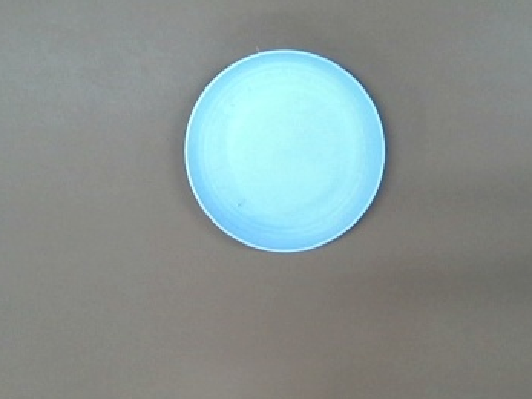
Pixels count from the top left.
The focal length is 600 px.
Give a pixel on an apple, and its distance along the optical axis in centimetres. I can't spot any apple.
